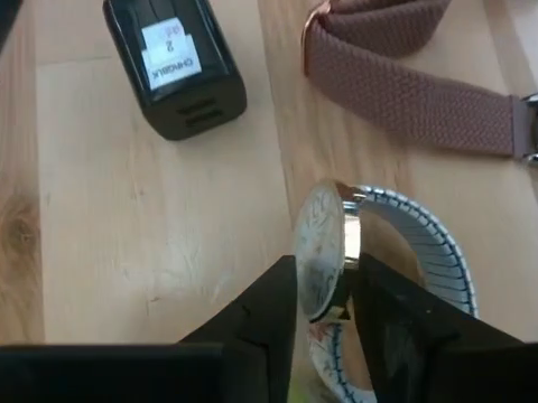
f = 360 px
The TCP, moving up or down in the tool frame to center on the charger at (173, 49), needs to go 6.2 centimeters up.
The lateral offset of the charger at (173, 49) from the gripper fingertips is 4.4 centimeters to the left.
The along-axis distance from the fingertips to the charger at (173, 49) works out to 1.4 centimeters.
